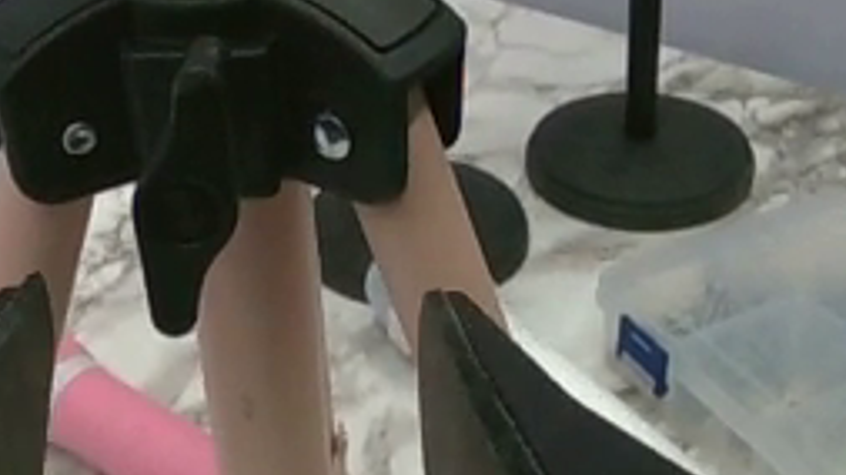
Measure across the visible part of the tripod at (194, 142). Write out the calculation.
Actual span ≈ 5.7 cm
Endpoints: (0, 166), (454, 111)
Apparent span = √((454 − 0)² + (166 − 111)²) = 457 px
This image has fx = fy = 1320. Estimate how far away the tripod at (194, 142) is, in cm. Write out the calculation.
Distance = focal length × actual span ÷ apparent span = 1320 × 5.7 ÷ 457 = 16.5 cm
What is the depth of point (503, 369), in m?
0.116
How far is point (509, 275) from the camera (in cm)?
61.3
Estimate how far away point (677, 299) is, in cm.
53.0
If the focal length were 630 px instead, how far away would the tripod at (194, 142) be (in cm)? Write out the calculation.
Distance = focal length × actual span ÷ apparent span = 630 × 5.7 ÷ 457 = 7.9 cm
